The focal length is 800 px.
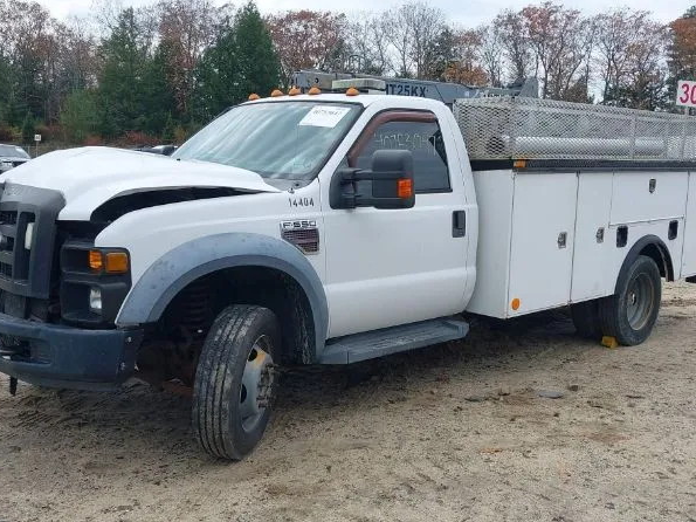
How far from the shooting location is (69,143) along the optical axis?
52.4 metres

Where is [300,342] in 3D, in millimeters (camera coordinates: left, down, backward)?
(287, 487, -4804)

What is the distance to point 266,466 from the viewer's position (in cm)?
448

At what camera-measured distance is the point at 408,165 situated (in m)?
4.61

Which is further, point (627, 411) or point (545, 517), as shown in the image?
point (627, 411)

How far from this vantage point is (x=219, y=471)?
14.5ft

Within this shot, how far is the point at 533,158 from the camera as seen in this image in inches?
233

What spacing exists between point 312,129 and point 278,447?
6.69ft

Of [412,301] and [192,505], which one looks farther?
[412,301]

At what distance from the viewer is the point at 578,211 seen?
6484mm

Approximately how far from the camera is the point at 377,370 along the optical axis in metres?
6.46

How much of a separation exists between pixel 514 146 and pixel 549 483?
250 cm

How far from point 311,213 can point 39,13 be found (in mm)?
69599

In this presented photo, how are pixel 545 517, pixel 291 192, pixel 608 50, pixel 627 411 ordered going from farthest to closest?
pixel 608 50
pixel 627 411
pixel 291 192
pixel 545 517

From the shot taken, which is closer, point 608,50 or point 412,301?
point 412,301

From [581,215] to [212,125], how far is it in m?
3.02

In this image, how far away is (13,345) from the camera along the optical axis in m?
4.17

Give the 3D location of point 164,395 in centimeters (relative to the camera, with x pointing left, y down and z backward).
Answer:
(131, 96, -574)

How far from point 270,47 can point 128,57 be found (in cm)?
1168

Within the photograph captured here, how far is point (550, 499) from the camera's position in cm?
415

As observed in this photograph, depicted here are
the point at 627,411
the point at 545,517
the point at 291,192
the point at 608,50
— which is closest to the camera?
the point at 545,517

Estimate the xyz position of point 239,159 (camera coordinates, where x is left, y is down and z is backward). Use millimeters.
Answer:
(707, -657, -5288)

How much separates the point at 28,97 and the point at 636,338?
64463 millimetres
